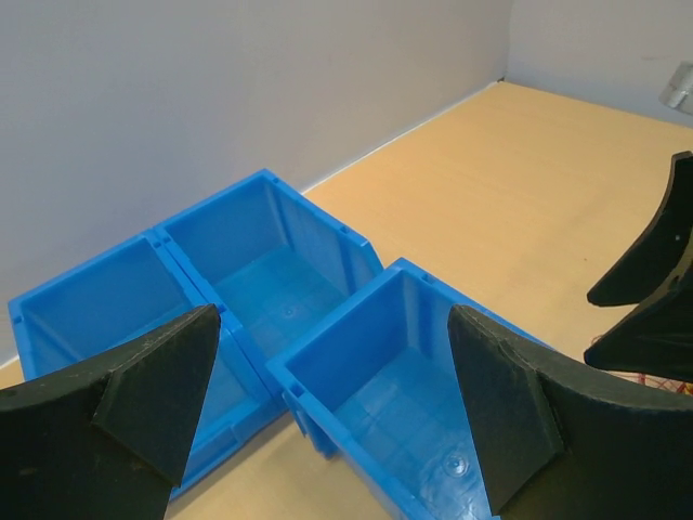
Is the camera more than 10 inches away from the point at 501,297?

Yes

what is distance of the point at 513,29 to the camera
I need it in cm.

81.3 centimeters.

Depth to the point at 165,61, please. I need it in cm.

Depth: 46.8 centimeters.

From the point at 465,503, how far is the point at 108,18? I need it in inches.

Approximately 21.7 inches.

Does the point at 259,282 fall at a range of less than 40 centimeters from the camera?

No

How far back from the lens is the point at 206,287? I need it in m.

Estimated at 0.387 meters.

